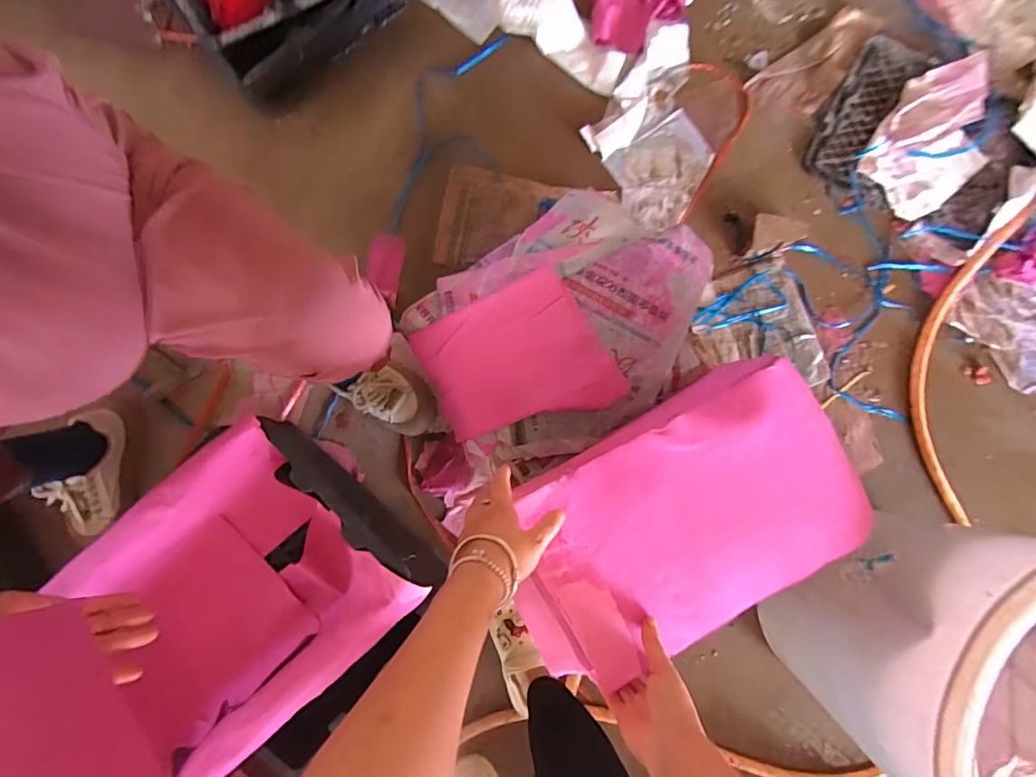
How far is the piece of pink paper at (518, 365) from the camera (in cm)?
68.4
